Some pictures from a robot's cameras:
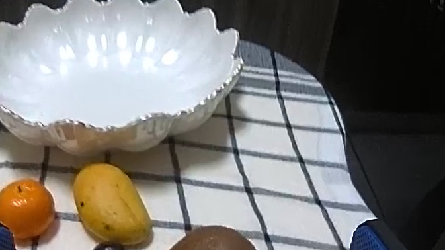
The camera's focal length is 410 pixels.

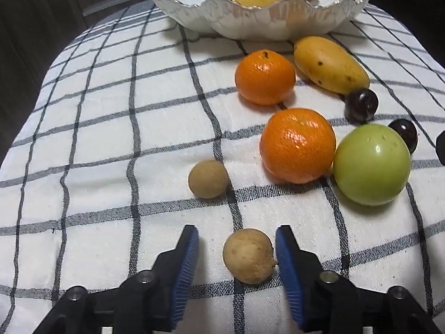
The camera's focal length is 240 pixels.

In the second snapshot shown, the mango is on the right.
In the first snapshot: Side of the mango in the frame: left.
